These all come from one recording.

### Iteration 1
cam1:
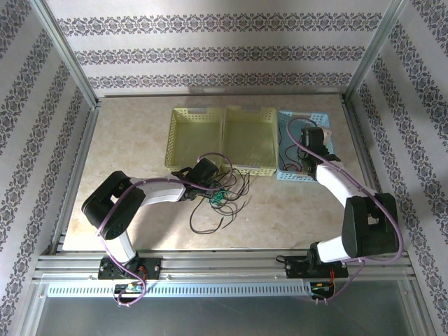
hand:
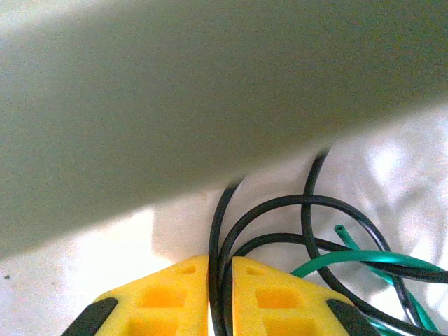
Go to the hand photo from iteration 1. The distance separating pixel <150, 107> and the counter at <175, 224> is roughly 41 mm.

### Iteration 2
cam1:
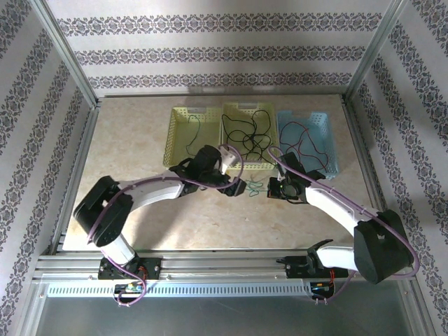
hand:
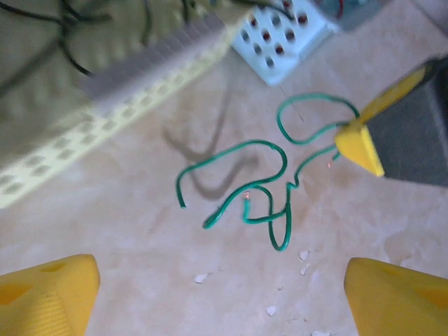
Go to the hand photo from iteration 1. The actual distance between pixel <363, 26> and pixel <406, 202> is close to 67 mm.
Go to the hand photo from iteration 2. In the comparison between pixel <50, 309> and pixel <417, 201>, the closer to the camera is pixel <50, 309>.
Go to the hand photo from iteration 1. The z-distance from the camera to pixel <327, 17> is 101 mm.
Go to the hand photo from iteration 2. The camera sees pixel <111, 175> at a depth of 178 mm.
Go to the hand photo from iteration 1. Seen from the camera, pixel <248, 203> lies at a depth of 97 mm.
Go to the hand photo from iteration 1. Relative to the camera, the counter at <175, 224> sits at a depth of 95 mm.
